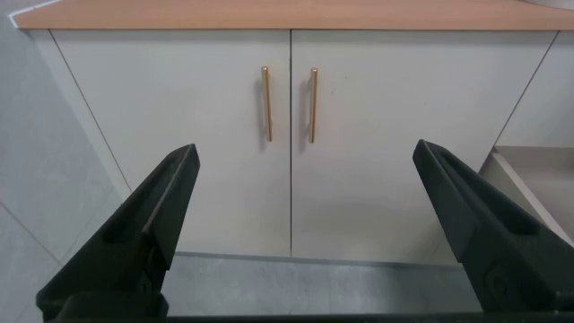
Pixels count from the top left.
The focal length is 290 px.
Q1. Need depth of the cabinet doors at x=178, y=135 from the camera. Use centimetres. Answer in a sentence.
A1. The distance between the lens and the cabinet doors at x=178, y=135 is 56.2 centimetres.

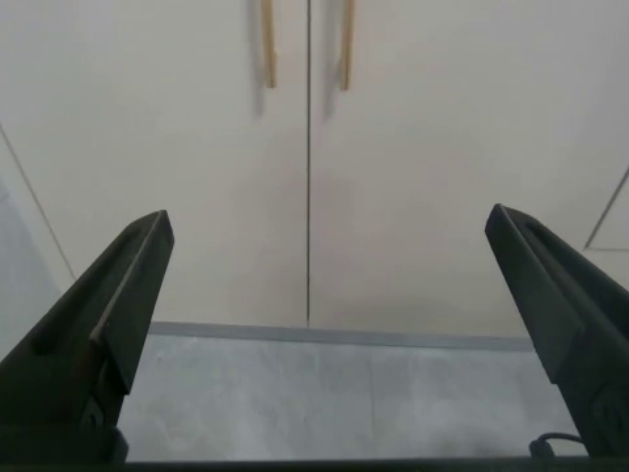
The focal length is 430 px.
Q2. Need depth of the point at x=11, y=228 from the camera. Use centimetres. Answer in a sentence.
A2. The distance between the lens and the point at x=11, y=228 is 56.4 centimetres.

